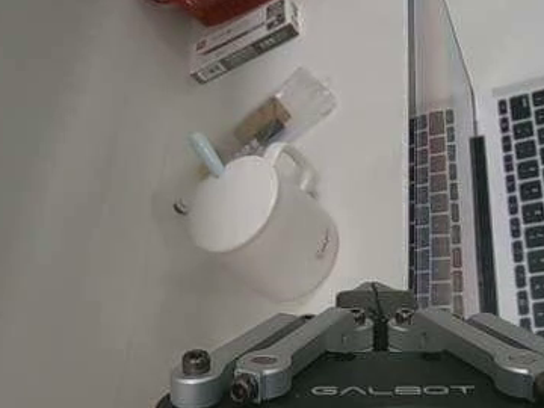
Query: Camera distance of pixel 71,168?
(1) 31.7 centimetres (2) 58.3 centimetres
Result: 2
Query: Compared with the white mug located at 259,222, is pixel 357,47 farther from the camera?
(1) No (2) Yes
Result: 2
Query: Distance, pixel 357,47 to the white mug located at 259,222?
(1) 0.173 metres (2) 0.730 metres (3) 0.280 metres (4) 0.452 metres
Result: 3
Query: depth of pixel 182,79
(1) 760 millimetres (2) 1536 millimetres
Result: 1
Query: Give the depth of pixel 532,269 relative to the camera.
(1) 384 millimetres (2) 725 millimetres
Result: 1
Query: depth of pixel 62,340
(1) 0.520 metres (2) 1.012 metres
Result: 1
